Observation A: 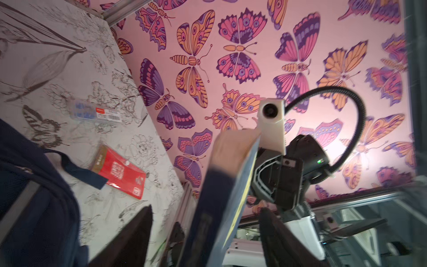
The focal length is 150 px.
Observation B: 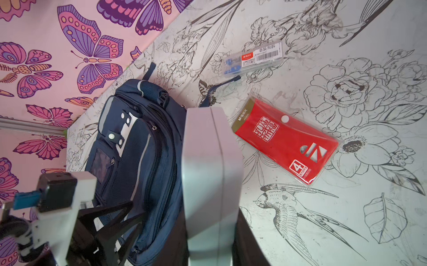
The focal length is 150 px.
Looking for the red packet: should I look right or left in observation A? left
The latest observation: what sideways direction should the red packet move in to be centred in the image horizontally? left
